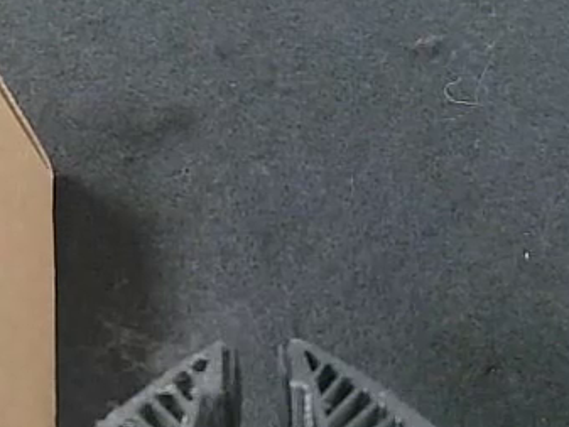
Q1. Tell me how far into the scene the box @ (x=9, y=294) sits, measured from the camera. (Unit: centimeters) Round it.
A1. approximately 18 centimeters

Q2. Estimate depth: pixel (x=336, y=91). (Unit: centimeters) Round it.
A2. approximately 25 centimeters

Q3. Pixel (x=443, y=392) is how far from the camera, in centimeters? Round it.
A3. approximately 19 centimeters

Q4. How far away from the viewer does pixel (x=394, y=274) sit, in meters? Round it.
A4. approximately 0.21 meters

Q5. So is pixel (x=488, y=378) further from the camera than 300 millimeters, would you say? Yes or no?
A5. no

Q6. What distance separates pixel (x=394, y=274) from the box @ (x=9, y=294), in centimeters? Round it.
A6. approximately 10 centimeters

